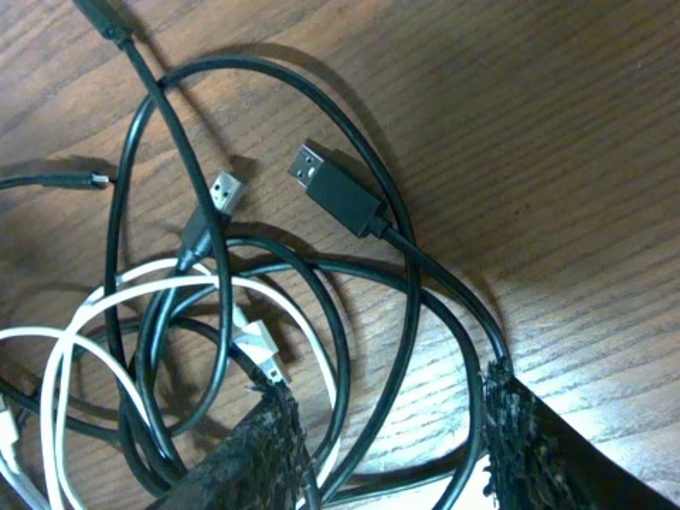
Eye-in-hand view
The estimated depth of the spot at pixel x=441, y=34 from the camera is 15.1cm.
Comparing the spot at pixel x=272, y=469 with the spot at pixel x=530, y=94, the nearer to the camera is the spot at pixel x=272, y=469.
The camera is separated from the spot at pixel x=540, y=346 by 14.6cm.
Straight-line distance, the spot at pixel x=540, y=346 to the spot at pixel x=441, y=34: 10.9cm.
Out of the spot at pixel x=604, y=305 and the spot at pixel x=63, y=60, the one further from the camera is the spot at pixel x=63, y=60.
